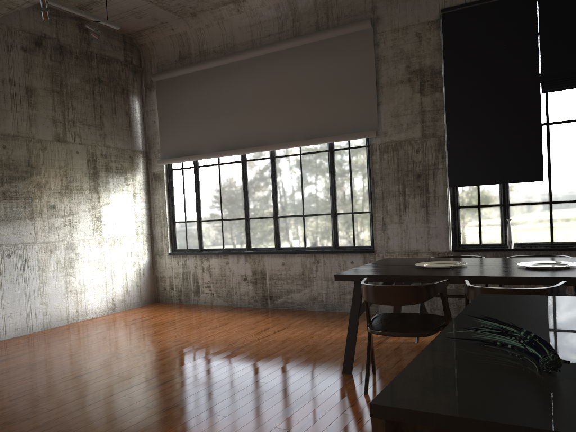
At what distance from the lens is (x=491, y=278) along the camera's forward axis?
14.0 ft

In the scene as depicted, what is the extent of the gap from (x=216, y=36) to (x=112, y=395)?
21.8 ft

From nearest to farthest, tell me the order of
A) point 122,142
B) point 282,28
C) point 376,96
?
point 376,96
point 282,28
point 122,142

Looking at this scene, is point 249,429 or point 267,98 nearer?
point 249,429

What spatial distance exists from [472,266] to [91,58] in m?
7.46

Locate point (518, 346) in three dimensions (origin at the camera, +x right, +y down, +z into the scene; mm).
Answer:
(555, 275, 1201)

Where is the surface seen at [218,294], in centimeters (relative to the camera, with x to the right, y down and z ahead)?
(-130, 117, 932)

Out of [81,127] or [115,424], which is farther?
[81,127]

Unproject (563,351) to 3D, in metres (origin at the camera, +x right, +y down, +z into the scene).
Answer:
(0.65, 0.28, 1.17)

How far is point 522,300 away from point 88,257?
814 cm

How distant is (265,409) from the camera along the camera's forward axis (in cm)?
418

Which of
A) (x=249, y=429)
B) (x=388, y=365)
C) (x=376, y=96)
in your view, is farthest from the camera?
(x=376, y=96)

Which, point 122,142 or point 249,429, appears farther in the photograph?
point 122,142

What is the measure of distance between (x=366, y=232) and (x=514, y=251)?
2.18 m

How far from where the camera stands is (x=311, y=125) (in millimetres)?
8126

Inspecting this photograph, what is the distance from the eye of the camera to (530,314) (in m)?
1.59

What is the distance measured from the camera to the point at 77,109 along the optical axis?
8605 mm

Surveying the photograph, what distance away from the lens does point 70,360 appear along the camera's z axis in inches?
238

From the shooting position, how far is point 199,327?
7510mm

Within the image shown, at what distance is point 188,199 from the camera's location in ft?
31.8

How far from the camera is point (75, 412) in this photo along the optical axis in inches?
171

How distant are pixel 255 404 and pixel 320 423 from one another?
70cm

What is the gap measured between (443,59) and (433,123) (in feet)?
2.96
